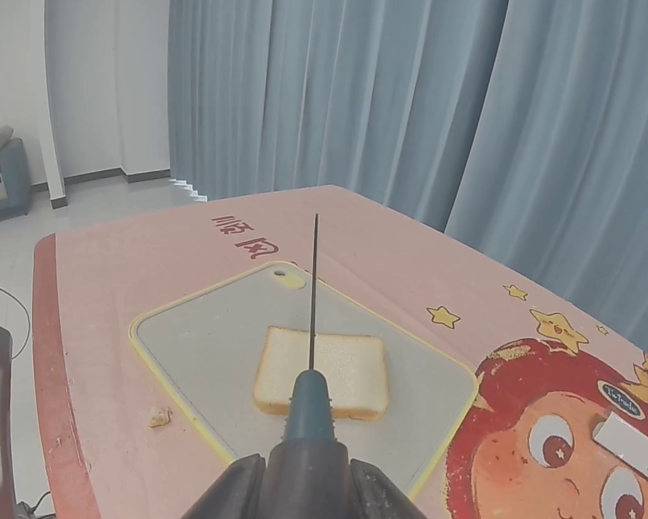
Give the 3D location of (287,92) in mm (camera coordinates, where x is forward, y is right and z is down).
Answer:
(1525, -177, -841)

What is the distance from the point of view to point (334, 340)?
256mm

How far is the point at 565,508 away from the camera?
0.151 metres

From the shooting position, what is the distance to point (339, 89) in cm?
129.1

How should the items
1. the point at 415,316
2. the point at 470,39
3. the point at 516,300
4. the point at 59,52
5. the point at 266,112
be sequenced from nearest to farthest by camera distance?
the point at 415,316, the point at 516,300, the point at 470,39, the point at 266,112, the point at 59,52

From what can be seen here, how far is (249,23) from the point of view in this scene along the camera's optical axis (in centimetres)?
159.1

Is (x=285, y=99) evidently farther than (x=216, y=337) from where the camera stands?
Yes

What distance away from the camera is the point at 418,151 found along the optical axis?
1.079 meters

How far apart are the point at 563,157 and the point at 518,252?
302 mm

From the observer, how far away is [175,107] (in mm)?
2638

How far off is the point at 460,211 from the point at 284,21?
4.163ft

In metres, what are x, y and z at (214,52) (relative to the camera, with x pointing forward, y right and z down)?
(1.943, -0.727, -1.441)

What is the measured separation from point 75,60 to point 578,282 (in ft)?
12.582

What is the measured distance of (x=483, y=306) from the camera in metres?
0.366

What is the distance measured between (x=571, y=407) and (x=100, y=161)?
3793mm

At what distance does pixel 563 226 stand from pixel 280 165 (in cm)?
134.6

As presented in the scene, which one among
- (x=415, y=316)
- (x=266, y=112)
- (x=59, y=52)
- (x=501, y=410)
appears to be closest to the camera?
(x=501, y=410)

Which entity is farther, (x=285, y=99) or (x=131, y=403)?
(x=285, y=99)

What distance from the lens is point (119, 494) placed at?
13.1 cm

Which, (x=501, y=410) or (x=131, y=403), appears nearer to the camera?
(x=131, y=403)

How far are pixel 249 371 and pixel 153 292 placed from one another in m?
0.148

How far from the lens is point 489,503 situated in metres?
0.157

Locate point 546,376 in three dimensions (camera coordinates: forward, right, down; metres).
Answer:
(0.269, 0.224, 0.111)
